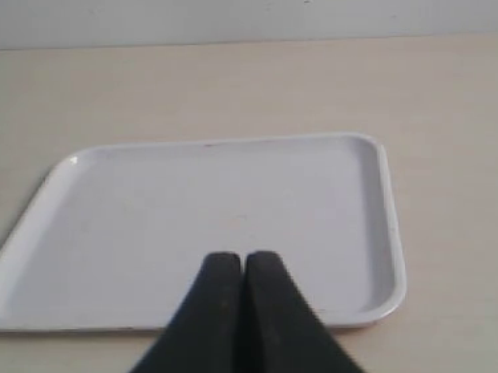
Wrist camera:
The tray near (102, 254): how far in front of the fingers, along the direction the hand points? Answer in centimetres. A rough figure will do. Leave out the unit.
28
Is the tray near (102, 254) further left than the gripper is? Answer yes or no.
yes
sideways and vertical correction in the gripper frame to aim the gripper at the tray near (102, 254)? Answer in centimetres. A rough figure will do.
9 left; 16 down
